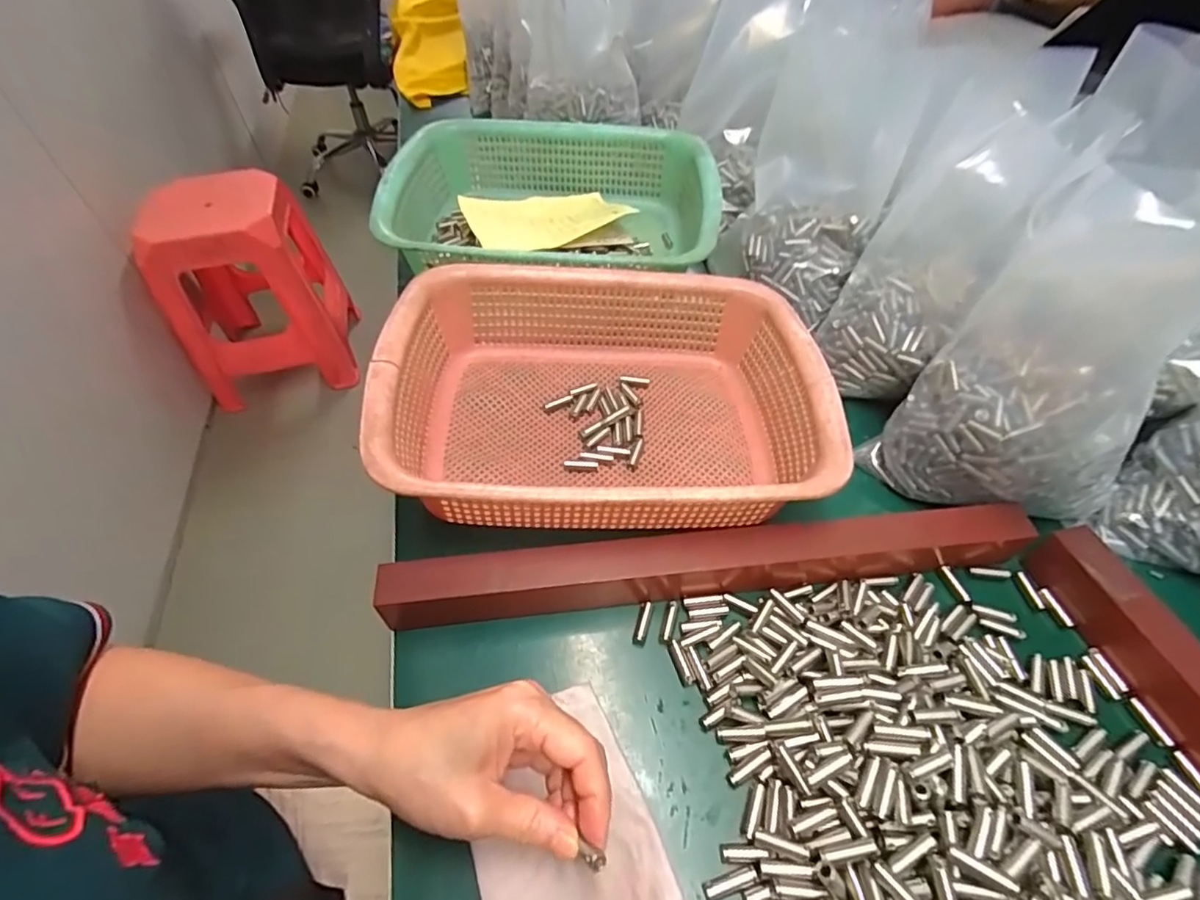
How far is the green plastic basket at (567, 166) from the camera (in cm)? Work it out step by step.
Opposite edges: (373, 196), (720, 194)
True size ≈ 33.9 cm
Size in pixels = √((720 - 373)² + (196 - 194)²) = 347 px
Focal length ≈ 560 px
Depth = focal length · true size / size in pixels = 560 · 33.9 / 347 = 54.7 cm
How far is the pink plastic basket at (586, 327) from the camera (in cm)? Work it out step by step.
Opposite edges: (361, 398), (845, 417)
True size ≈ 35.1 cm
Size in pixels = √((845 - 361)² + (417 - 398)²) = 484 px
Depth = focal length · true size / size in pixels = 560 · 35.1 / 484 = 40.6 cm
